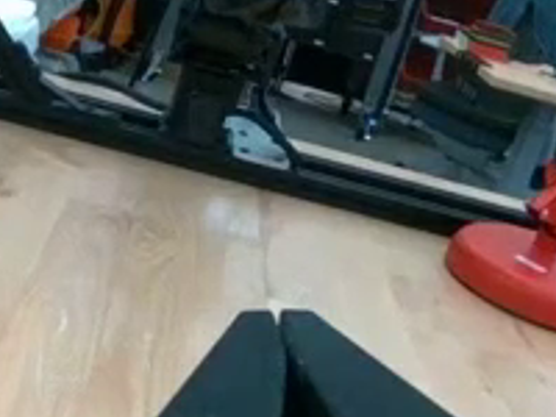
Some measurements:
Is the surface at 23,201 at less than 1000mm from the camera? yep
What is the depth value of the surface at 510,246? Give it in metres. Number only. 0.722
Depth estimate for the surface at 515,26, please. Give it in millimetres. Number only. 3363
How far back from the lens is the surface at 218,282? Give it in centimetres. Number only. 56.7
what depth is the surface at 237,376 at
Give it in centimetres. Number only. 8.5
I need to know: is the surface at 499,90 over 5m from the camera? nope
